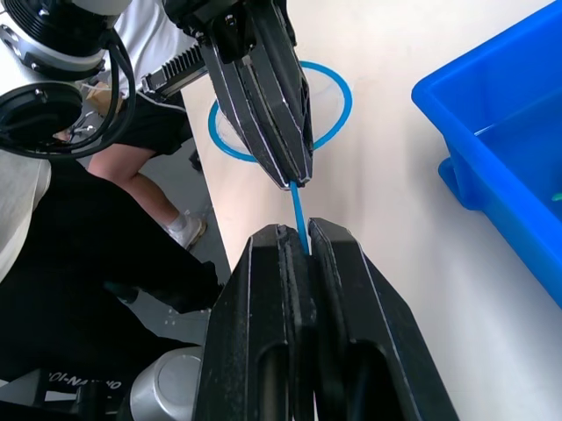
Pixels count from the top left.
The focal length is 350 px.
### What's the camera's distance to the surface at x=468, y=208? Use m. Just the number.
0.212

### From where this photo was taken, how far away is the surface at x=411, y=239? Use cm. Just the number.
22.5

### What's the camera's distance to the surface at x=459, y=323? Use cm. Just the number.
18.6

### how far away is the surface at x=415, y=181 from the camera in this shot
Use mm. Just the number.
246

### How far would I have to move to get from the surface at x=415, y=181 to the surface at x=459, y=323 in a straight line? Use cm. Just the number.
10.2

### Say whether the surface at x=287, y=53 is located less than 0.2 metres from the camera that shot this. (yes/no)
Yes

